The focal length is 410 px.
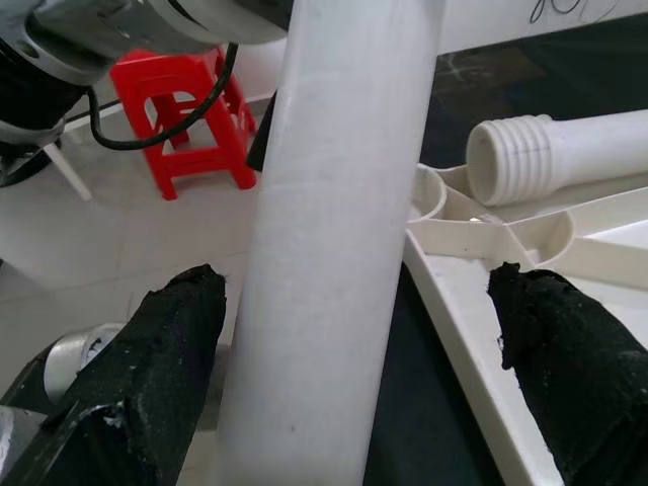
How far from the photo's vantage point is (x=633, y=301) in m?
0.228

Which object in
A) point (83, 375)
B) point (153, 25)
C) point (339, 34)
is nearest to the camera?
point (83, 375)

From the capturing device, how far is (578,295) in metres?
0.080

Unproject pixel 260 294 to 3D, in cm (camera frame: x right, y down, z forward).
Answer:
(-1.4, 1.2, 8.9)

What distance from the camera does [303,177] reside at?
0.088 meters

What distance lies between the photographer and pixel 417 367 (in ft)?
0.732

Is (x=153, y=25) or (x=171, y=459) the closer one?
(x=171, y=459)

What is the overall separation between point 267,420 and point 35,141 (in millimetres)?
257

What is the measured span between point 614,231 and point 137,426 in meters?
0.281

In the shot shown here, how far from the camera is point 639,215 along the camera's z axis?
249 millimetres

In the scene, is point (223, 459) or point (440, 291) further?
point (440, 291)

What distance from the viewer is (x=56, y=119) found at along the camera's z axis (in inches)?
9.80

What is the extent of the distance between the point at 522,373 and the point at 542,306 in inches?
0.64

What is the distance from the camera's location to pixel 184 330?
0.255 ft

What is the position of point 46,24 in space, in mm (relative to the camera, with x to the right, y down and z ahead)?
(-132, -102, 196)

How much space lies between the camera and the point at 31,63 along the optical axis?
209 millimetres

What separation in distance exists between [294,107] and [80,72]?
0.187 m
